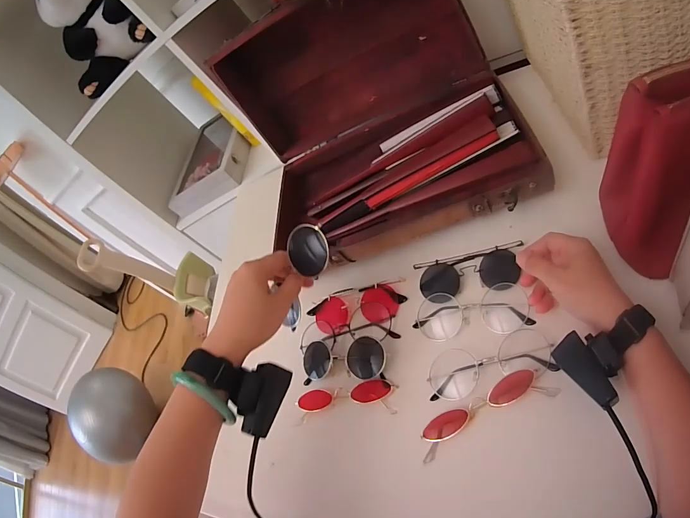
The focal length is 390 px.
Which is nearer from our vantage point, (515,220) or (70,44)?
(515,220)

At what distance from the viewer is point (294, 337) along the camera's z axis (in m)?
0.485

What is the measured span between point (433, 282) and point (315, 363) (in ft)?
0.572

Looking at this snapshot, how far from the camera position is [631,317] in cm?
24.3

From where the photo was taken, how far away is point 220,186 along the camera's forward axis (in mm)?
791

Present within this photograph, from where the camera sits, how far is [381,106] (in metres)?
0.598

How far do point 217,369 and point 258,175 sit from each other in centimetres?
52.4

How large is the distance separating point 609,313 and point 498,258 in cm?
15.6

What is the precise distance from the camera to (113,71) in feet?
1.945

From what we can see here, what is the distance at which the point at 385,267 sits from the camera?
18.59 inches

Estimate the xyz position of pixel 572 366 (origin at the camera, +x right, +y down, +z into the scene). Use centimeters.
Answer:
(17.9, 8.5, 26.3)

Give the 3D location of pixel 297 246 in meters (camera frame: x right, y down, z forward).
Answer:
(-0.048, -0.012, 0.396)

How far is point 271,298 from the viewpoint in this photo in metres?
0.349

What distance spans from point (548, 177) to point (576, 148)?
0.370 feet

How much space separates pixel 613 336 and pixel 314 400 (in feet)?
1.059

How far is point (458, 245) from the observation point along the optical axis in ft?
1.425

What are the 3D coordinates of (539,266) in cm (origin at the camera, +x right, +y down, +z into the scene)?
(17.7, 0.7, 32.5)

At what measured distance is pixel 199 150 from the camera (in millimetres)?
938

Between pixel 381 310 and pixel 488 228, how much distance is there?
0.156 m
